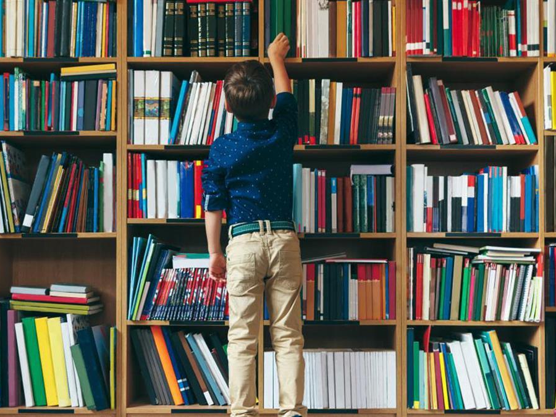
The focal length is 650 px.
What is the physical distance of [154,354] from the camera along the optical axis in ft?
9.26

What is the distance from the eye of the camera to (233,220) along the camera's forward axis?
242 centimetres

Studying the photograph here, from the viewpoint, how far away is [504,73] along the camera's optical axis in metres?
3.11

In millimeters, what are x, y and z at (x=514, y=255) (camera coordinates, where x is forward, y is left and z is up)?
(2858, -1024, -203)

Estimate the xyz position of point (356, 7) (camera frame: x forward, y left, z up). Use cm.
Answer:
(288, -35, 89)

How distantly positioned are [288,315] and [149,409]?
0.88 m

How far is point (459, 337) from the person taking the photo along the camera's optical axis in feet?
9.60

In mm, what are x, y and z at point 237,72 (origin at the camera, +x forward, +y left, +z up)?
(2370, 149, 500)

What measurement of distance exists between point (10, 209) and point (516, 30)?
7.79 feet

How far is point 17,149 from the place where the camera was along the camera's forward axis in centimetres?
297

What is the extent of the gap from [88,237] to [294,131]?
1040 mm

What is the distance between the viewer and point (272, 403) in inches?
110

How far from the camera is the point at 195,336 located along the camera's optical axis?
2.81 m

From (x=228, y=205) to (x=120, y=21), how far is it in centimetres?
104

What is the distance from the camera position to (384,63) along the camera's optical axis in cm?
290

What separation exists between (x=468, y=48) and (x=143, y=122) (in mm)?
1471

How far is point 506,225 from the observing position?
9.45 feet

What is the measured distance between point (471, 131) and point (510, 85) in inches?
20.0
